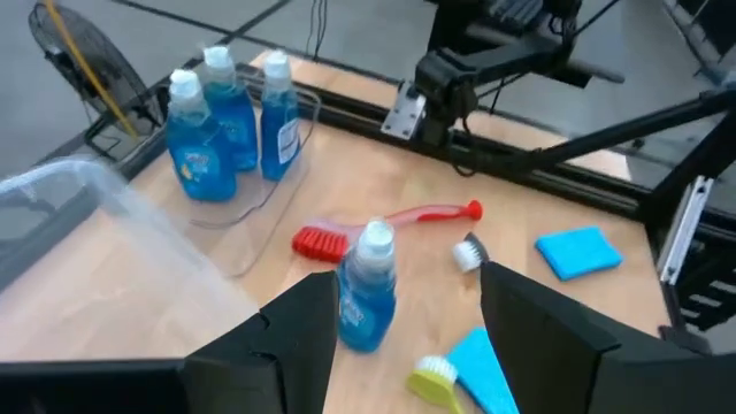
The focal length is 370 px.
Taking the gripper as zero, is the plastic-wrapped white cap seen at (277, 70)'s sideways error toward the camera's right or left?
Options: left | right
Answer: left
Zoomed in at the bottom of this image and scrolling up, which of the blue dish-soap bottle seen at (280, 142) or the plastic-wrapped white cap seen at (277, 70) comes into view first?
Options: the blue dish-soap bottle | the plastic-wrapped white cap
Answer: the blue dish-soap bottle
